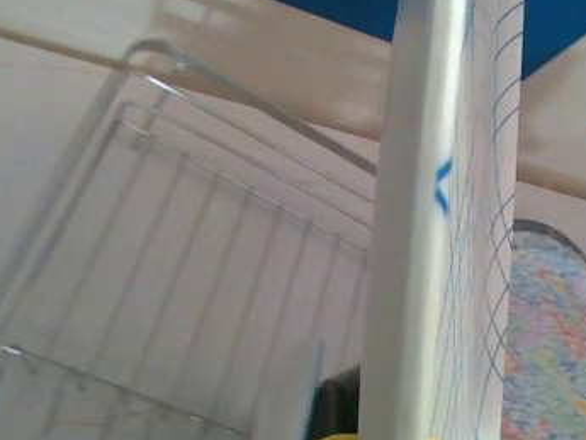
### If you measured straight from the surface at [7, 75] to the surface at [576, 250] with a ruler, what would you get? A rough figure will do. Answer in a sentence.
The distance separating the surface at [7, 75] and the surface at [576, 250] is roughly 591 millimetres.

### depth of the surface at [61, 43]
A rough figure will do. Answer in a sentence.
From where the picture was taken, the surface at [61, 43] is about 564 millimetres away.

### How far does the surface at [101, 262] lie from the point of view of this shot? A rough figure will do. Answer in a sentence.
The photo places the surface at [101, 262] at a depth of 500 millimetres.

